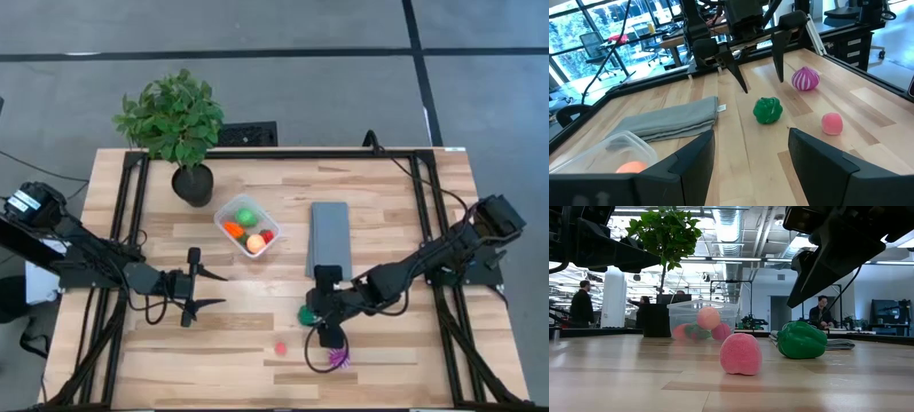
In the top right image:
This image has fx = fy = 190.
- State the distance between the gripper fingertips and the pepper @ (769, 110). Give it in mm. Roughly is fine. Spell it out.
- two hundred fifteen millimetres
